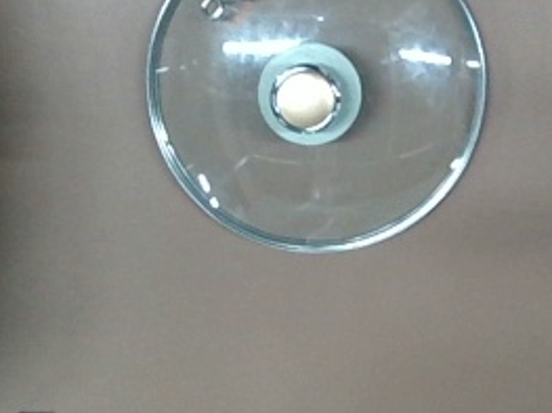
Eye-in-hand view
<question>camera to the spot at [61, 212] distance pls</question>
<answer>The depth is 0.630 metres.</answer>
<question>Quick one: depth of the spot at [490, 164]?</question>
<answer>It's roughly 0.581 metres from the lens.</answer>
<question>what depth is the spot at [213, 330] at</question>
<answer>I'd estimate 0.640 metres.</answer>
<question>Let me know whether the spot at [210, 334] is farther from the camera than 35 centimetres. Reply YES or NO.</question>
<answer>YES</answer>
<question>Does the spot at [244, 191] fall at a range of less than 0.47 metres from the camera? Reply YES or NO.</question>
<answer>NO</answer>
